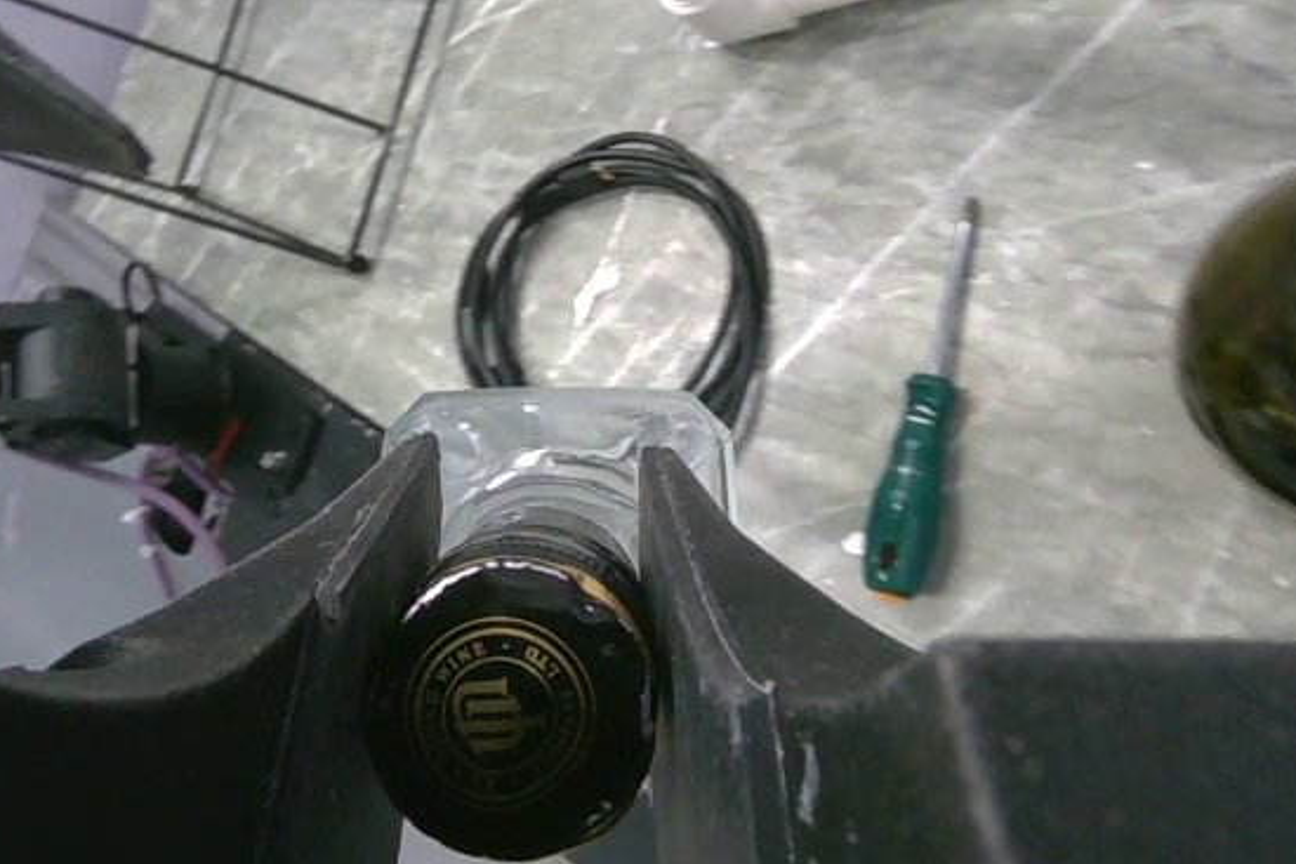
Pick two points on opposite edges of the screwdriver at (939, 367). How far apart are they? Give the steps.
Physical size ≈ 15.8 cm
Opposite edges: (887, 595), (977, 205)
Size in the image = √((977 − 887)² + (595 − 205)²) = 400 px
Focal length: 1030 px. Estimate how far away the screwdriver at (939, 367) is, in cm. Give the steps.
Depth = focal length × physical size ÷ size in the image = 1030 × 15.8 ÷ 400 = 40.7 cm
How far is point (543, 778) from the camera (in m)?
0.101
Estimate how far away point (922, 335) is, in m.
0.415
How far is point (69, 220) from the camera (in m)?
0.810
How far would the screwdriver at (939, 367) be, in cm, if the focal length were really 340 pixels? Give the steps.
Depth = focal length × physical size ÷ size in the image = 340 × 15.8 ÷ 400 = 13.4 cm
